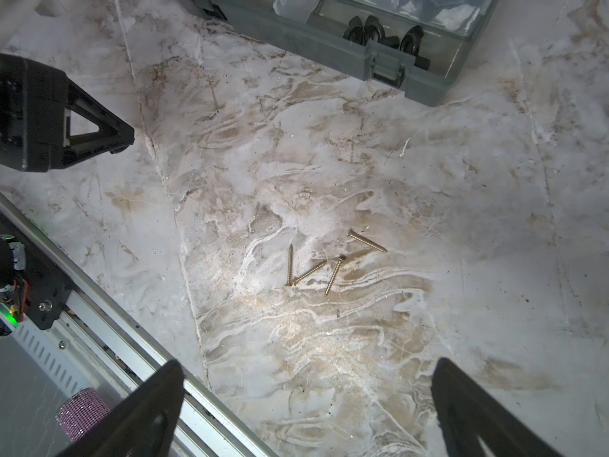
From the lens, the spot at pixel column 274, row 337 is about 26.5 centimeters away.
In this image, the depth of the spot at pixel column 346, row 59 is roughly 21.8 centimeters.
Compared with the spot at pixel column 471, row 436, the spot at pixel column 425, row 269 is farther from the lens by 15.3 centimeters.
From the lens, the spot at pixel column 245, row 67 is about 27.7 centimeters away.
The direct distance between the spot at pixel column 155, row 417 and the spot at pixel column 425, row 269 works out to 21.7 centimeters.
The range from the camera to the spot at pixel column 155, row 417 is 7.9 centimeters.
